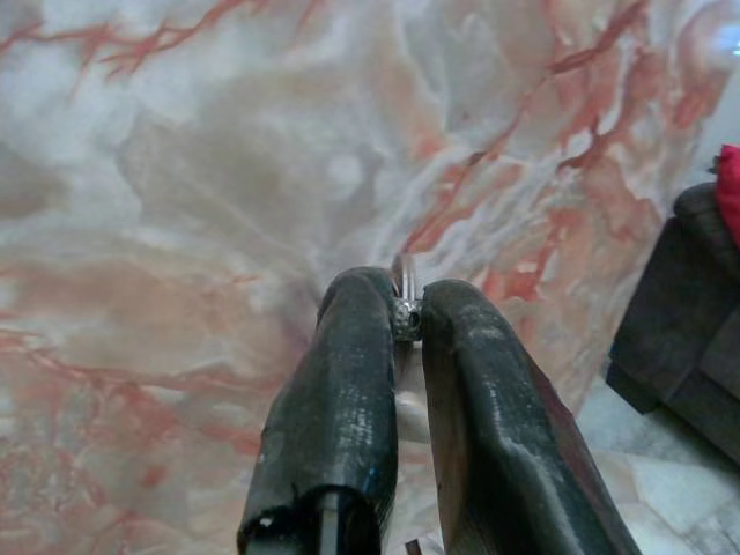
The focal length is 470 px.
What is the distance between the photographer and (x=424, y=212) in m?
0.330

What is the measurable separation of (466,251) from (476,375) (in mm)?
315

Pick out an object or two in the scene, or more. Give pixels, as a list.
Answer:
- dark sofa [695, 325]

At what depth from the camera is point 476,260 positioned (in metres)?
0.383

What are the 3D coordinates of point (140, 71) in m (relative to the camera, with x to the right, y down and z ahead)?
(-0.103, -0.090, 0.209)

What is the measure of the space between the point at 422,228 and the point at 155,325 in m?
0.187

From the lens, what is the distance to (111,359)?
0.279m

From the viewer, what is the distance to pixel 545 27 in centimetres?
29.4

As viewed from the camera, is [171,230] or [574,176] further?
[574,176]

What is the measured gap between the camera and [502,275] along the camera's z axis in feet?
1.340

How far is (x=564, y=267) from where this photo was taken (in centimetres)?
44.5

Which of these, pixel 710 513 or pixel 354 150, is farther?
pixel 710 513

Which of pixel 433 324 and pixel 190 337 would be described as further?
pixel 190 337

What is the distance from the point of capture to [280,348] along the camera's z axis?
33.4 centimetres

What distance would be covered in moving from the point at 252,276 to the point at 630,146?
0.331m

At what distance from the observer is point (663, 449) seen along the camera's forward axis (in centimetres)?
102.7

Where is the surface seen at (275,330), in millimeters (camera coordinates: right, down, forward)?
(-64, 41, 323)

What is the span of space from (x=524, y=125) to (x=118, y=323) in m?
0.294
